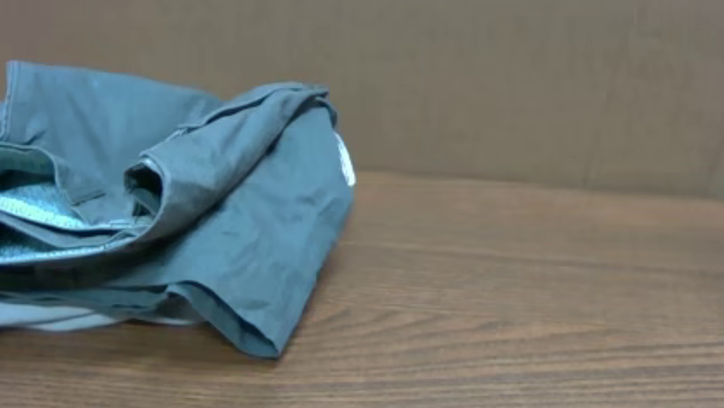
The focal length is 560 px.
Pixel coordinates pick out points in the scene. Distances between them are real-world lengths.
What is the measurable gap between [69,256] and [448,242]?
11.90 inches

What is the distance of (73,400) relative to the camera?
1.015ft

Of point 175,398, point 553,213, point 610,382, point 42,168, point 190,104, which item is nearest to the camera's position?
point 175,398

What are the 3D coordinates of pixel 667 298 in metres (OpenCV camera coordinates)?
(0.246, 0.075, 0.434)

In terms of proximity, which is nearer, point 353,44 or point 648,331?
point 648,331

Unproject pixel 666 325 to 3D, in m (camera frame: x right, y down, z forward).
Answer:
(0.227, 0.090, 0.401)

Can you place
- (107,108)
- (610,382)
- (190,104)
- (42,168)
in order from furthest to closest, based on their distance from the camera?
1. (190,104)
2. (107,108)
3. (42,168)
4. (610,382)

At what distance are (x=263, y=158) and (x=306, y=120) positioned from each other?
64 mm

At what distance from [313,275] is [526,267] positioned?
19.6 centimetres

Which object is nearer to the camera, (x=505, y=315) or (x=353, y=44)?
(x=505, y=315)

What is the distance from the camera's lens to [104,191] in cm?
41.3

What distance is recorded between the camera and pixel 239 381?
0.329 meters

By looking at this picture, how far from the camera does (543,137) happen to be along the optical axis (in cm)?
60.7

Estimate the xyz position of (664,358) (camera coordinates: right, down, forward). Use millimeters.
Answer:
(208, 106, 368)

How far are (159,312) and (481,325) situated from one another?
21.8cm

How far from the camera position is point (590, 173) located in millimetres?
625

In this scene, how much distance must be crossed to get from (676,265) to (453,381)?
0.884 ft

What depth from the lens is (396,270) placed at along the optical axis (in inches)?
17.64

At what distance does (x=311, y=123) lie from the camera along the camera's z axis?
0.452 m

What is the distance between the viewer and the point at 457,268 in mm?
456

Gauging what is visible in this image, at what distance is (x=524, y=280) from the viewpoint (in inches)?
17.55

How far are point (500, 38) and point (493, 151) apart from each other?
0.119 m

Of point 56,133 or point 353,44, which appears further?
point 353,44
